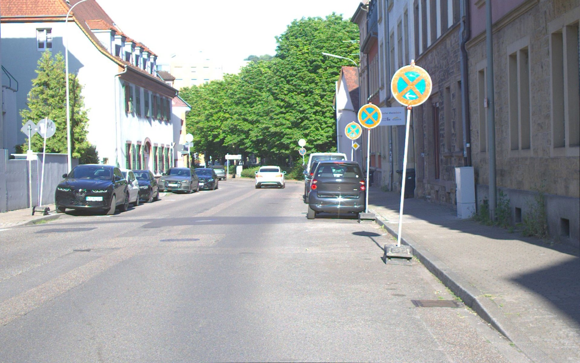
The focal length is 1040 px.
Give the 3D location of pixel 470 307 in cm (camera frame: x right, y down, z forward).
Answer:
(200, 141, 1135)

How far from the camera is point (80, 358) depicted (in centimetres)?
896

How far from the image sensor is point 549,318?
1000cm

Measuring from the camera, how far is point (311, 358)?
28.5 feet

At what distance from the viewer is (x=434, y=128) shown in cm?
3417

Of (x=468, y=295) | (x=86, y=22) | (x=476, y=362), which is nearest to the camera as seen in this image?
(x=476, y=362)

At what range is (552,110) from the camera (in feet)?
57.2

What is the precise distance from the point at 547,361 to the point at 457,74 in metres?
20.7

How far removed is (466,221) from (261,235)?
4.53 metres

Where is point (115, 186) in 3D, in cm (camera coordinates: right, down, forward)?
(-551, 27, 3299)

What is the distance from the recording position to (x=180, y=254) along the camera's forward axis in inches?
698

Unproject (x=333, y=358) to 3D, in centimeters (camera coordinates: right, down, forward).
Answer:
(39, 151, 874)

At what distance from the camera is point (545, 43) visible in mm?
17894

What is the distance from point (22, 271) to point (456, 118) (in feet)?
53.5

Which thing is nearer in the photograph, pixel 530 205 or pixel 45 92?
pixel 530 205

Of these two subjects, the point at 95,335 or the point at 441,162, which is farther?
the point at 441,162

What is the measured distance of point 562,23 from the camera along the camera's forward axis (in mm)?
16405

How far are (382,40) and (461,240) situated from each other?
1641 inches

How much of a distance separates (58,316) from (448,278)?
5067 mm

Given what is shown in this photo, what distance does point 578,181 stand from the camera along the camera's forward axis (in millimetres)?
15720

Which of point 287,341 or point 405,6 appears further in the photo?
point 405,6

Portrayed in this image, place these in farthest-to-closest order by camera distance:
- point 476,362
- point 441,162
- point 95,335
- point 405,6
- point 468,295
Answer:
point 405,6, point 441,162, point 468,295, point 95,335, point 476,362

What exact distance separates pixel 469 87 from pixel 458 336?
58.8 ft
